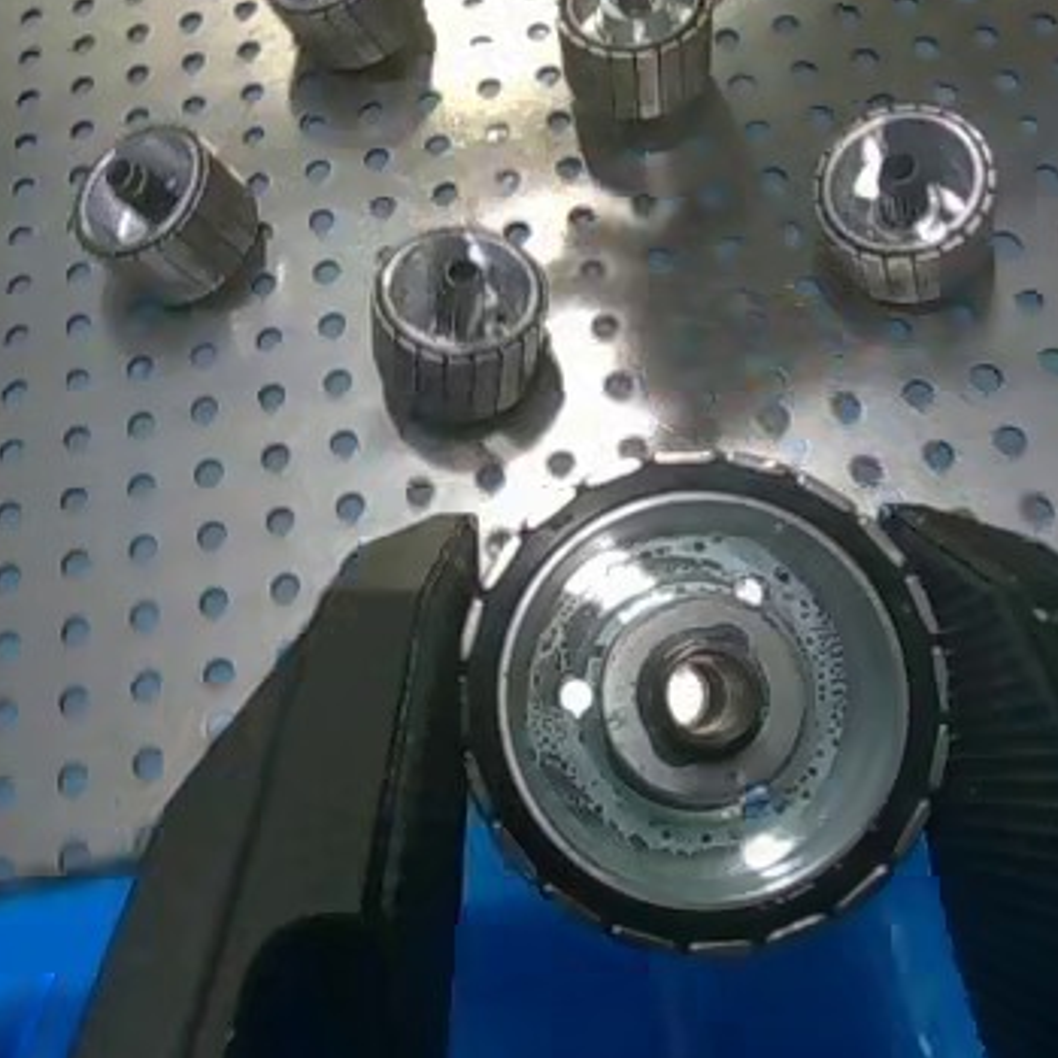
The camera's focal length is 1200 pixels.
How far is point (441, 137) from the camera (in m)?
0.296
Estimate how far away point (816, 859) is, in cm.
8.6
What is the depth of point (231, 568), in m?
0.253
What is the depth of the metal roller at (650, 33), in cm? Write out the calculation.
Real span ~ 3.4 cm
Opposite edges: (559, 33), (710, 33)
Span in pixels = 710 - 559 = 151 px
Depth = focal length * real span / span in pixels = 1200 * 3.4 / 151 = 27.0 cm
